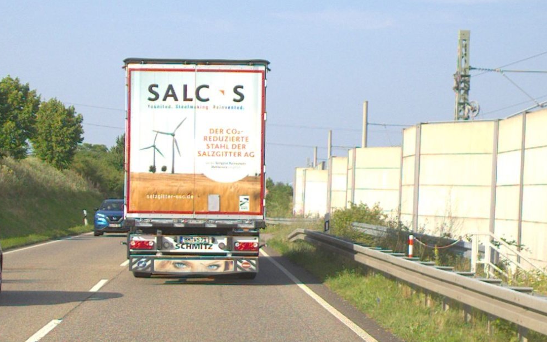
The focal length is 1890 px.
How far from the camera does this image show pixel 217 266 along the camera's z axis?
3321 centimetres

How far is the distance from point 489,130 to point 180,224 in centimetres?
2836

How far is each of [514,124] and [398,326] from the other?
3654cm

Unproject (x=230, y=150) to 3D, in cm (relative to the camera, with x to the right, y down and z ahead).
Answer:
(-76, -36, 3317)

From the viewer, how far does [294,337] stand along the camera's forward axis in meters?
20.7

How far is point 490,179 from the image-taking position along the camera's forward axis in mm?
60027

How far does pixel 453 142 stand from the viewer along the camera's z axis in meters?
62.0

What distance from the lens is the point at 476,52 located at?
65.9m

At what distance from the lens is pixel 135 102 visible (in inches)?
1296

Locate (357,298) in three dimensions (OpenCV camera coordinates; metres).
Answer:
(1.29, 1.94, 29.16)

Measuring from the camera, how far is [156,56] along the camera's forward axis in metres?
33.1

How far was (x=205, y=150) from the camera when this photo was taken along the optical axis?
33.2 metres

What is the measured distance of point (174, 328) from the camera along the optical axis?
2192 centimetres

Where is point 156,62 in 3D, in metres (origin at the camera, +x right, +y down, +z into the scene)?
(-2.05, -1.88, 33.15)
